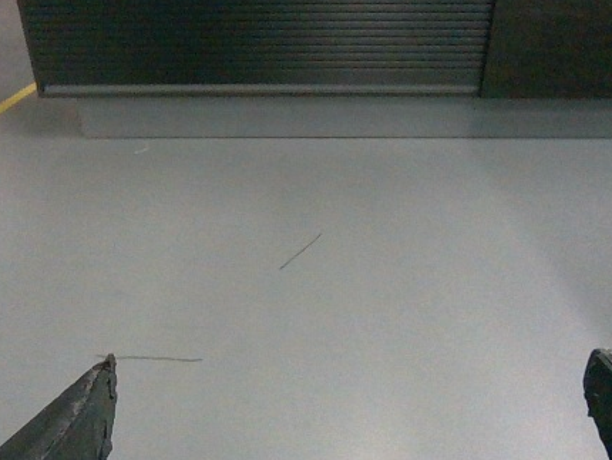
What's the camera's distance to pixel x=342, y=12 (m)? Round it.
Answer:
1.6 meters
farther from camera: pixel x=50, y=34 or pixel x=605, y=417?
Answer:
pixel x=50, y=34
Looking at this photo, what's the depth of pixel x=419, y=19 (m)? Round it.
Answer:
1.6 meters
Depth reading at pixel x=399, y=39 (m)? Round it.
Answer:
1.7 meters
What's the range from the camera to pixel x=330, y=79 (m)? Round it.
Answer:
1.7 meters
